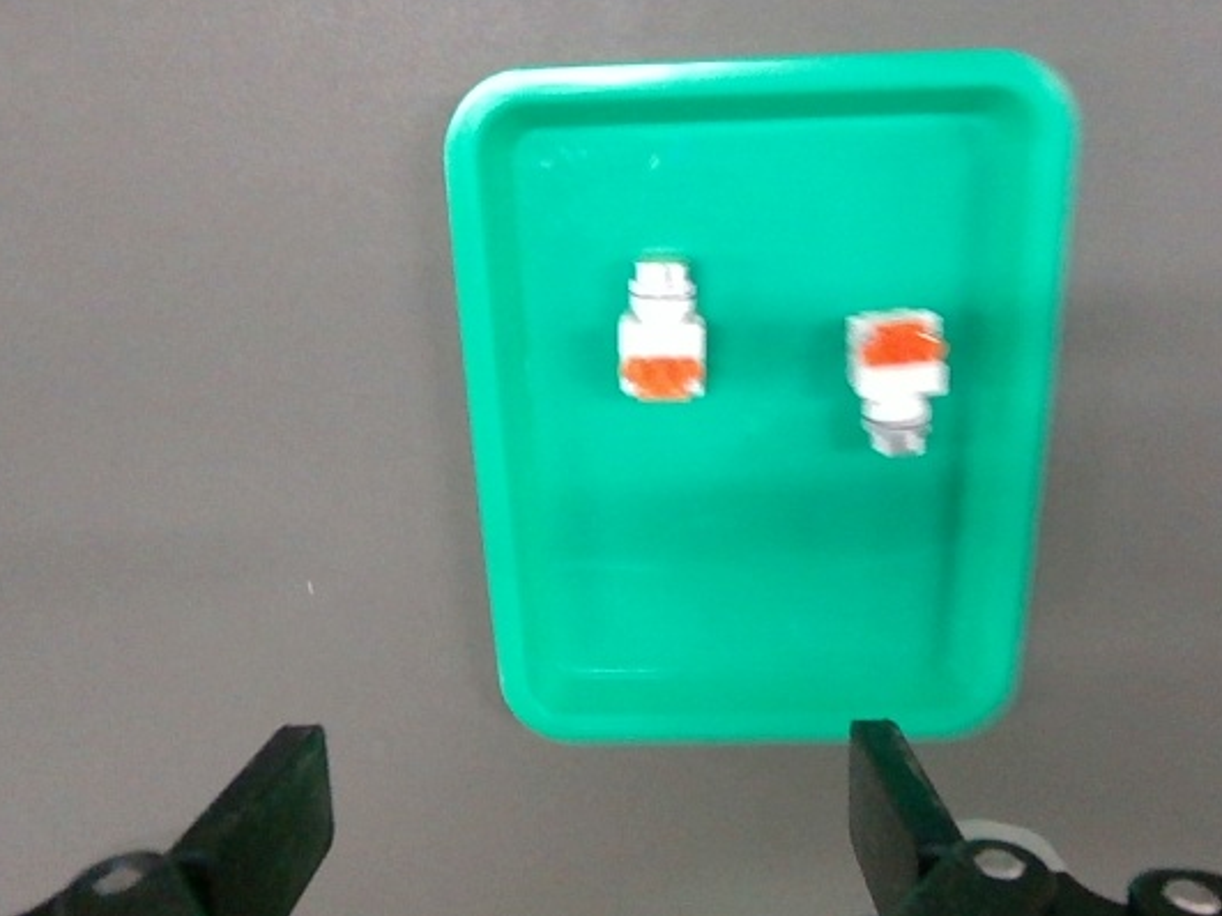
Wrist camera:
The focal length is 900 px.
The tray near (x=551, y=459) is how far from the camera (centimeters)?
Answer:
It's 45.2 cm away.
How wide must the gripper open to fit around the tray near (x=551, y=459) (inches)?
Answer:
Probably around 10.6 in.
